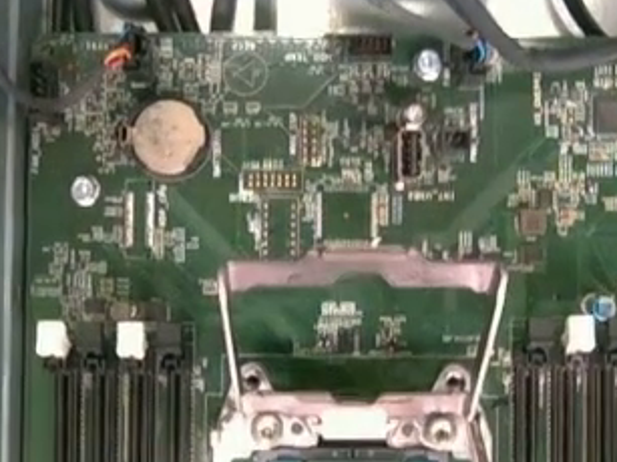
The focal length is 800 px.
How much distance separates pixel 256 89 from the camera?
8.79 inches

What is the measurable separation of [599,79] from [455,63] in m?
0.041

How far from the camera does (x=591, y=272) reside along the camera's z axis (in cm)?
21.8

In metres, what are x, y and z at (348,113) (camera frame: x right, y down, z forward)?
(0.011, -0.032, 0.222)

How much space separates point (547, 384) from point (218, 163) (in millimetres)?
108

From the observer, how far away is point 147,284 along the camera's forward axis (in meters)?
0.220

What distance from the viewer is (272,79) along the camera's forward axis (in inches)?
8.80

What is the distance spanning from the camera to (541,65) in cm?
20.9

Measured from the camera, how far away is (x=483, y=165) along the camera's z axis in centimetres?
22.1

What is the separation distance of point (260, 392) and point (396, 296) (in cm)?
4.5

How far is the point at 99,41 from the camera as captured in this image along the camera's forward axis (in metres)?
0.225

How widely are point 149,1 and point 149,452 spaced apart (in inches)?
5.07

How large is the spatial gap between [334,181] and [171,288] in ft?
0.176

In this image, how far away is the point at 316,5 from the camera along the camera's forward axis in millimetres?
238

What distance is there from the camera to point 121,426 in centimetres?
21.6

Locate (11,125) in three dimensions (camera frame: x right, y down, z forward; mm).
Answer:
(-80, -28, 216)

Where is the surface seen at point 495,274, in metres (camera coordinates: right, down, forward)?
(0.051, 0.012, 0.215)

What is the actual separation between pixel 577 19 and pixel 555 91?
0.079 ft
